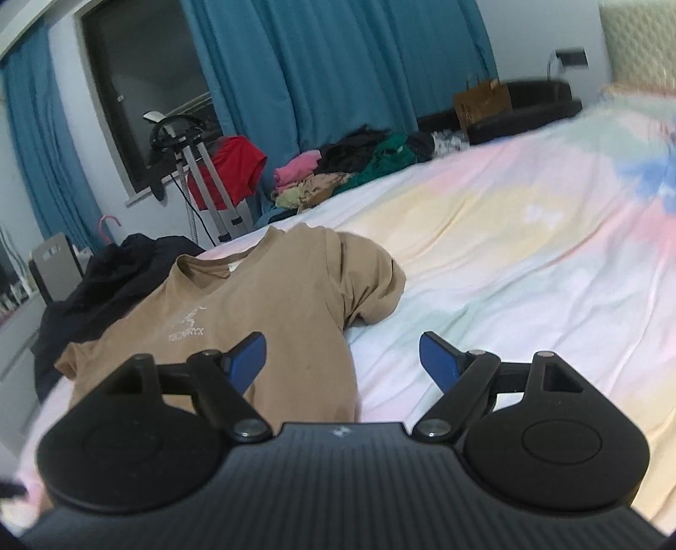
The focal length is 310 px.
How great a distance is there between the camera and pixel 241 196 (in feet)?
4.156

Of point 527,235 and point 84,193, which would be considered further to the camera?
point 84,193

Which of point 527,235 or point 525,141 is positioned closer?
point 527,235

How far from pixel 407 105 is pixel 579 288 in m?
1.493

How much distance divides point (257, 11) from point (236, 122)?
66.8 cm

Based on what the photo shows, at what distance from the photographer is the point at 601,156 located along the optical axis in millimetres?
389

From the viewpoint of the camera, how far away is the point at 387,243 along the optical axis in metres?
0.440

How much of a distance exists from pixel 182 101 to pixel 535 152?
6.056 ft

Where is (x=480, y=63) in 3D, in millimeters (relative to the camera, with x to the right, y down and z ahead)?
(777, -1151, 1396)

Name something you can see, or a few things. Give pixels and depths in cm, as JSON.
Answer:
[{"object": "paper bag", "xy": [482, 102], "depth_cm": 136.7}, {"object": "sheet", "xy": [507, 254], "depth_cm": 33.0}, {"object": "stand", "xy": [199, 176], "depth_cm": 110.1}]

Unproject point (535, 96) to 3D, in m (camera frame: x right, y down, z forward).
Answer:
(0.983, -0.871, 1.220)

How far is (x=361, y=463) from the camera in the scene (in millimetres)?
48

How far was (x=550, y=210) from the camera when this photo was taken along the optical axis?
35.7 cm

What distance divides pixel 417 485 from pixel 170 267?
2.220 feet

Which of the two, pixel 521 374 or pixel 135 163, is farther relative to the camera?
pixel 135 163

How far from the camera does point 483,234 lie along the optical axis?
15.04 inches

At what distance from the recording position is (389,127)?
59.48 inches

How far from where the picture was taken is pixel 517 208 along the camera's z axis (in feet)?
1.301
